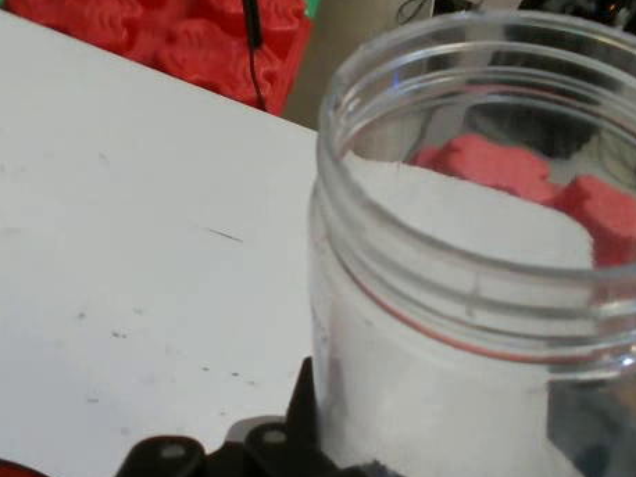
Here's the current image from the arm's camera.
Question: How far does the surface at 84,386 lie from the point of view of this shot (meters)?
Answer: approximately 0.454 meters

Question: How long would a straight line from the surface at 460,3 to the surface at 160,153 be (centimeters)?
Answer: approximately 140.3 centimeters

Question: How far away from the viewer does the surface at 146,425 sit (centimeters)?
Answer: approximately 45.0 centimeters

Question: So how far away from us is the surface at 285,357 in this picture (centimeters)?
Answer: approximately 51.7 centimeters

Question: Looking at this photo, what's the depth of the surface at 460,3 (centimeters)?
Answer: approximately 187.2 centimeters

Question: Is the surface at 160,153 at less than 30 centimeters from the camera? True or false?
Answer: false

